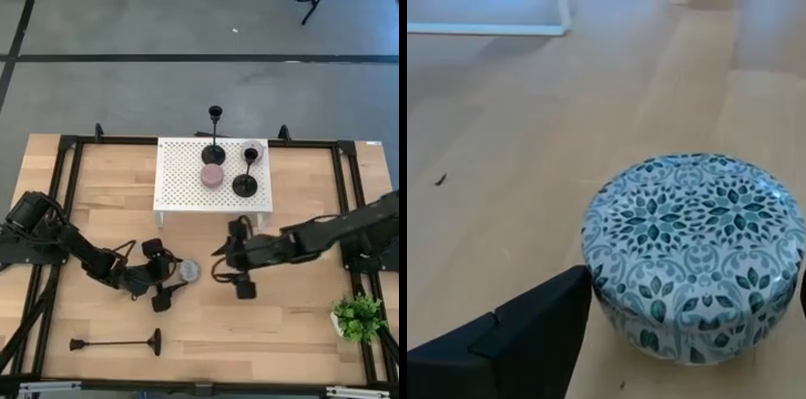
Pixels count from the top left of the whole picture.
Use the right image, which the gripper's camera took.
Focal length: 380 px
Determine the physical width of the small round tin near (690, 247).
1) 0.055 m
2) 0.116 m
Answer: 1)
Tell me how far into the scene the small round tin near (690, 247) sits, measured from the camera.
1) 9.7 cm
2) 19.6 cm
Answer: 1)
